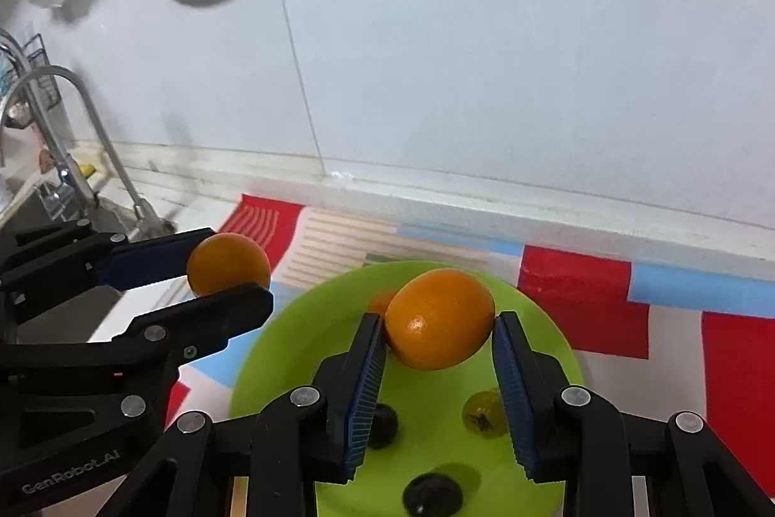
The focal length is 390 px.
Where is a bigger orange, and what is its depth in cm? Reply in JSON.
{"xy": [438, 320], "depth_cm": 10.5}
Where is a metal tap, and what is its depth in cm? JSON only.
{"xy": [149, 223], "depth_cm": 35.7}
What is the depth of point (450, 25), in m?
0.224
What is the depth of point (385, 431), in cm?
19.1
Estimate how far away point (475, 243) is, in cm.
30.5
